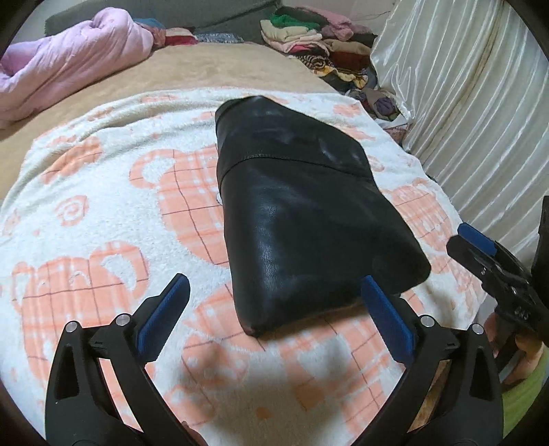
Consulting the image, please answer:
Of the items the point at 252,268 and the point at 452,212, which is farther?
the point at 452,212

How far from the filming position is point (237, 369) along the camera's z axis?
154 millimetres

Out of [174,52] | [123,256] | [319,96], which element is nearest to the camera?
[123,256]

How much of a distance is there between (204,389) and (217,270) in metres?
0.125

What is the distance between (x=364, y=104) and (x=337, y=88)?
0.252 meters

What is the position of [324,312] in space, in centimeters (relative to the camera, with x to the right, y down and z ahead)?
(4.0, 7.4, 15.2)

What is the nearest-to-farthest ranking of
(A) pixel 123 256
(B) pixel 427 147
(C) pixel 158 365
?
1. (C) pixel 158 365
2. (A) pixel 123 256
3. (B) pixel 427 147

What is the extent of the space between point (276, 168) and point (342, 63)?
1670 millimetres

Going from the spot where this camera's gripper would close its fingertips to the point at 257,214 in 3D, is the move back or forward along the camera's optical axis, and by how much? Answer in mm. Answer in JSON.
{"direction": "forward", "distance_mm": 34}

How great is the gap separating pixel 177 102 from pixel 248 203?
1.236 feet

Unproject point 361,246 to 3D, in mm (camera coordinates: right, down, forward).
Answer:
(73, 23, 168)

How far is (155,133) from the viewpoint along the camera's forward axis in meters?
0.318

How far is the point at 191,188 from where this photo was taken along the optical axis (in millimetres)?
270

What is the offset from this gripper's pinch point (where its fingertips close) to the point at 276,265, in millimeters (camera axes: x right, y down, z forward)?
(1, -2, 14)

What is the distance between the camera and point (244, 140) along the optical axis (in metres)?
0.214

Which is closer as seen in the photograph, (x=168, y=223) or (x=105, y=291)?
(x=105, y=291)

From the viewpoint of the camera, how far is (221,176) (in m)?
0.213

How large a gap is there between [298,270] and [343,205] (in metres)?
0.078

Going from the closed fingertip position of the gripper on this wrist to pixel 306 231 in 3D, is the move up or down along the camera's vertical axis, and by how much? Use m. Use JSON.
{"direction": "up", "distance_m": 0.025}

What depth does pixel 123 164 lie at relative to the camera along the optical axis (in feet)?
0.868

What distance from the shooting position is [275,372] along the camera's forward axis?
16.0cm

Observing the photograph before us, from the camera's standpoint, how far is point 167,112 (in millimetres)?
370

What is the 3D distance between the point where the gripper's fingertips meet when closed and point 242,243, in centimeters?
4.1

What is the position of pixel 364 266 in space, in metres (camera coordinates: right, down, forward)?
(0.075, 0.040, 0.162)

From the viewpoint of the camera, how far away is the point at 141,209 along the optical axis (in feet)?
0.754

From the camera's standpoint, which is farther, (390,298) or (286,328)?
(286,328)

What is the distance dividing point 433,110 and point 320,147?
170.7 centimetres
